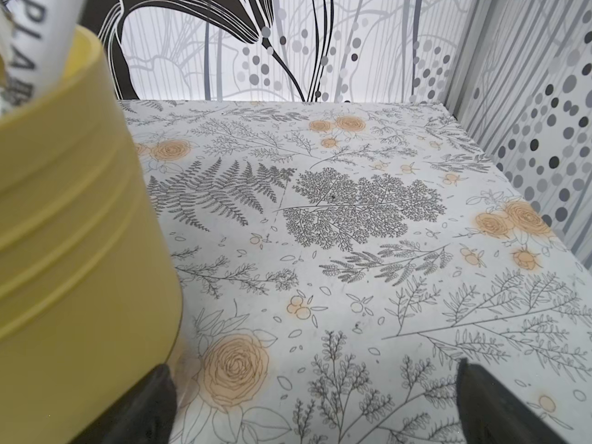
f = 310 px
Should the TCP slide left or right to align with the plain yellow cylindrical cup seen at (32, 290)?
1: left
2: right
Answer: 1
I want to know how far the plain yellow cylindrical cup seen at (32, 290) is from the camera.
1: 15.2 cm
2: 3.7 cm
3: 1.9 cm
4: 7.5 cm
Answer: 4
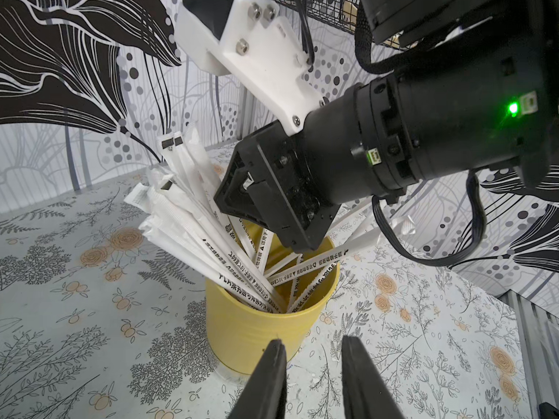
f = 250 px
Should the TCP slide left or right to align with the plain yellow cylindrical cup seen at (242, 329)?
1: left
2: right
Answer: 1
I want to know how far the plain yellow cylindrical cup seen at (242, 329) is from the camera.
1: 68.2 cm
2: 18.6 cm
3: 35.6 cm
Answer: 2
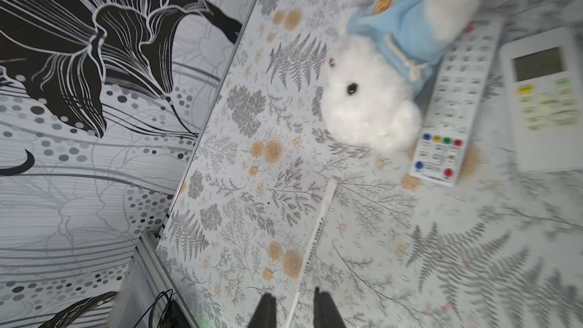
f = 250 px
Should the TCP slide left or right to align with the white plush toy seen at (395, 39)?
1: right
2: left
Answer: 1
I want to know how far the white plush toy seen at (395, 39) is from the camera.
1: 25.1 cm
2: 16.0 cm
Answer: 1
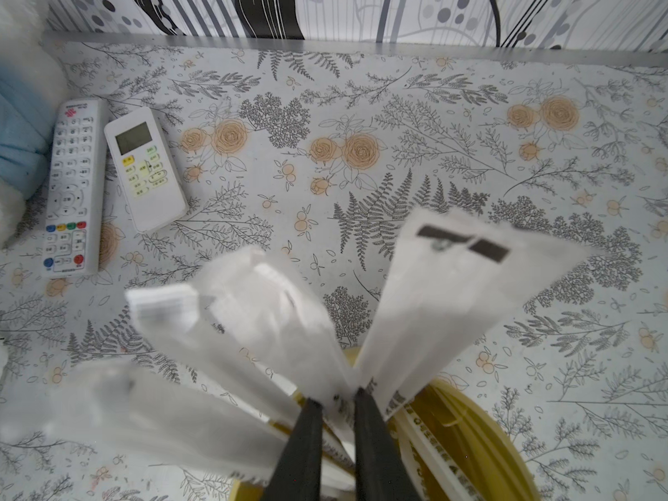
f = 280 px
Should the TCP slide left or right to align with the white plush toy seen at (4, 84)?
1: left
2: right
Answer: 1
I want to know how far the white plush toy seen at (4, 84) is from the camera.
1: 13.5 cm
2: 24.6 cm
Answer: 2
